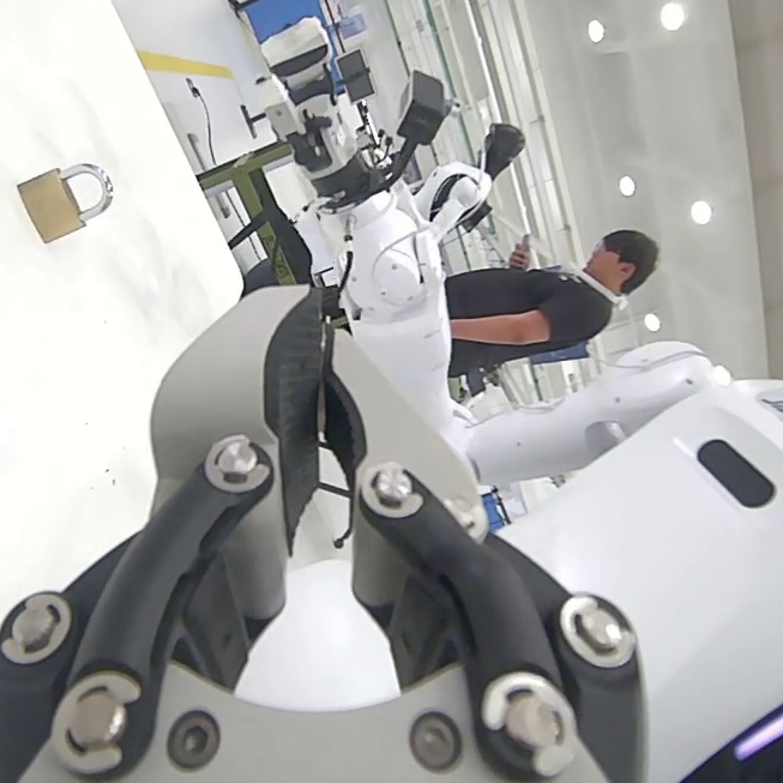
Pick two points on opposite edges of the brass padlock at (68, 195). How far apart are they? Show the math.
Actual size: about 4.2 cm
Endpoints: (57, 170), (82, 227)
Apparent size = sqrt((82 - 57)^2 + (227 - 170)^2) = 62 px
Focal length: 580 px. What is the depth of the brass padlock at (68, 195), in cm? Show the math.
Depth = focal length * actual size / apparent size = 580 * 4.2 / 62 = 39.3 cm
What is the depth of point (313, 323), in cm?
12.5
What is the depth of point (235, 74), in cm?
482.9
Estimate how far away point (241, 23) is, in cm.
573.8
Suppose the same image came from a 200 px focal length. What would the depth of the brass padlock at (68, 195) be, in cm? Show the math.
Depth = focal length * actual size / apparent size = 200 * 4.2 / 62 = 13.5 cm
